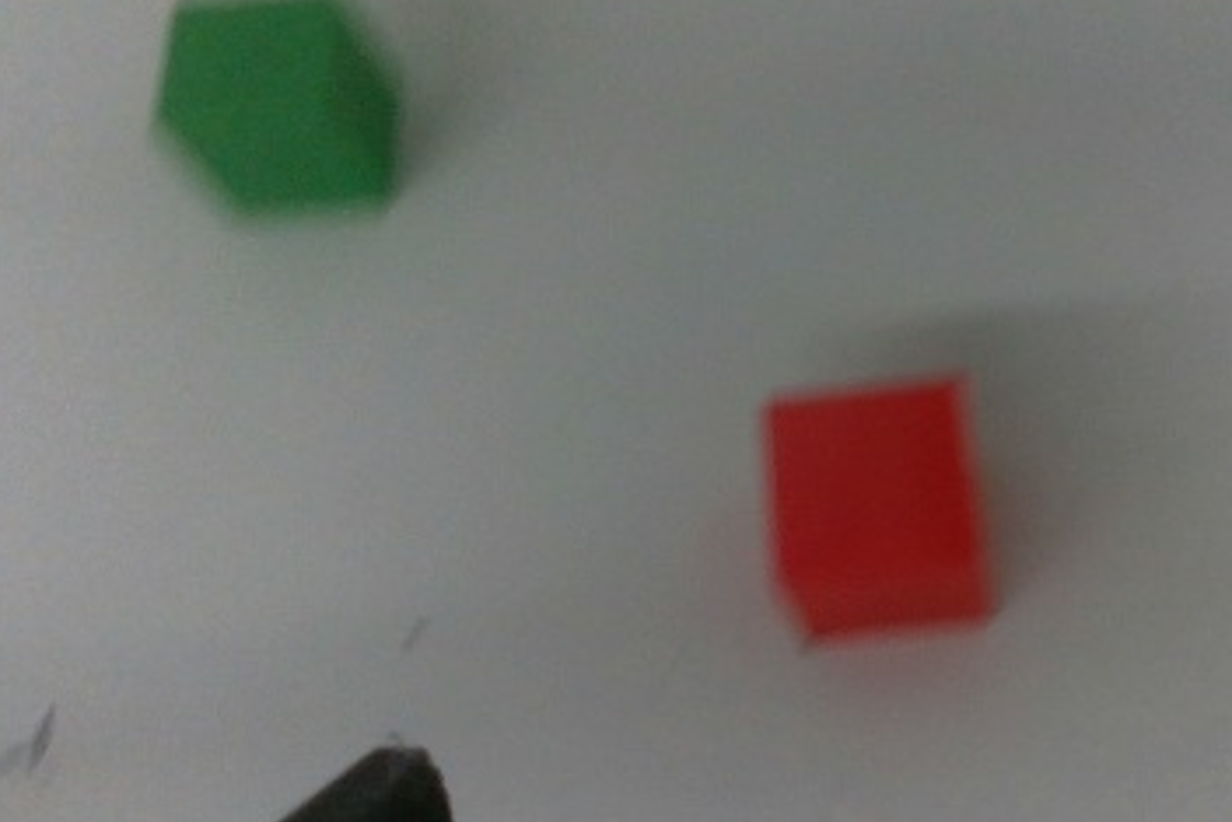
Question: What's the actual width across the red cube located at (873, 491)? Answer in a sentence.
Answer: Measured across, the red cube located at (873, 491) comes to 4.9 cm.

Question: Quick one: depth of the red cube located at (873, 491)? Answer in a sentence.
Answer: Measured from the camera, the red cube located at (873, 491) is 37.3 cm away.

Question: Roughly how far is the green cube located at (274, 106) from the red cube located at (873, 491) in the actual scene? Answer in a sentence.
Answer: Measured in 3D, the distance from the green cube located at (274, 106) to the red cube located at (873, 491) is 21.2 cm.

